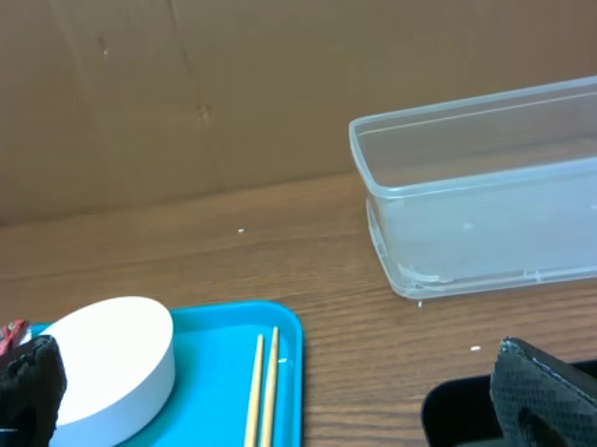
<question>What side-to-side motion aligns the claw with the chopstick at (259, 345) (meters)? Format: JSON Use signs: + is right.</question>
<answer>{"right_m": -0.014}</answer>
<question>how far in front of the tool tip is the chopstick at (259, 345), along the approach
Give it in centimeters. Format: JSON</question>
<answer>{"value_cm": 20.2}</answer>
